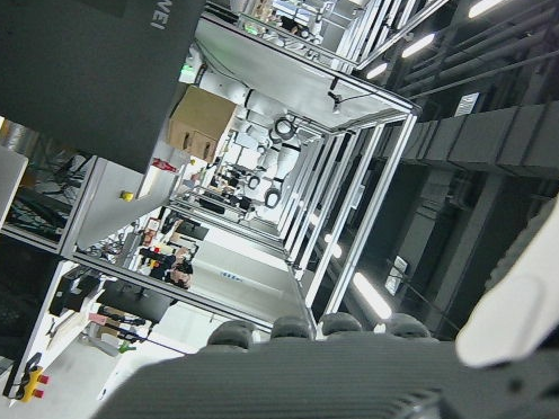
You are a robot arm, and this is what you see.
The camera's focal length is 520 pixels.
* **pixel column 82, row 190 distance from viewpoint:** 2.023 m
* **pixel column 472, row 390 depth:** 0.101 m
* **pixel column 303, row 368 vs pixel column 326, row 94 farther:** pixel column 326, row 94
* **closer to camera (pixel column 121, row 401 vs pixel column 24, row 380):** pixel column 121, row 401
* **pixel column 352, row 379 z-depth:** 0.109 m
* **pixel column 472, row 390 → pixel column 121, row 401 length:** 0.070 m
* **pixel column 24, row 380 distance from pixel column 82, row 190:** 0.809 m
